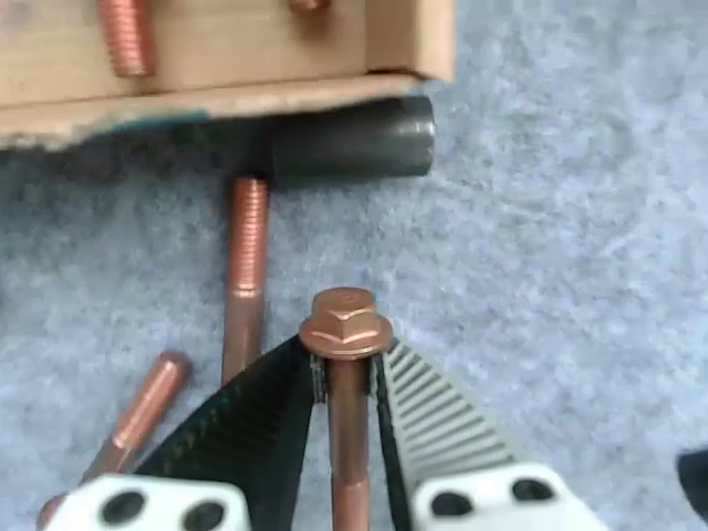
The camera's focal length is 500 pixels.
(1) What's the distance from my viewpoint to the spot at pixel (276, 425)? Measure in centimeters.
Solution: The camera is 9.4 cm from the spot at pixel (276, 425).
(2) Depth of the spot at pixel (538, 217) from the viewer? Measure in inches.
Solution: Estimated at 5.1 in.
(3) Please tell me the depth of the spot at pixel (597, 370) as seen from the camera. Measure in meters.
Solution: I'd estimate 0.149 m.
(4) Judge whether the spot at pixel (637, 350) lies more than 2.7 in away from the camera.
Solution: yes
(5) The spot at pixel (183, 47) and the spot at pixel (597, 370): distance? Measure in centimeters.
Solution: I'd say 14.0 cm.
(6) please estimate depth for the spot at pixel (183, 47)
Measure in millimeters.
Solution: About 109 mm from the camera.
